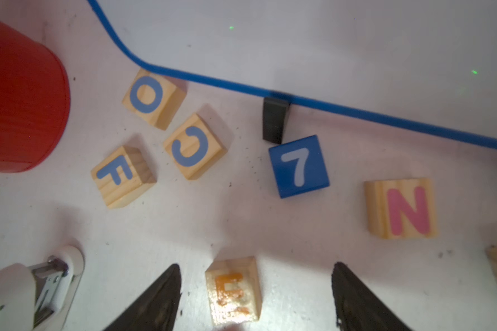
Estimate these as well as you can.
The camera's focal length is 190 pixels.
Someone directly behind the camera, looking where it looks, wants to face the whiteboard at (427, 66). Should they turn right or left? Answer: Right
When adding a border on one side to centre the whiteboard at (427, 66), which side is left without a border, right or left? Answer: Left
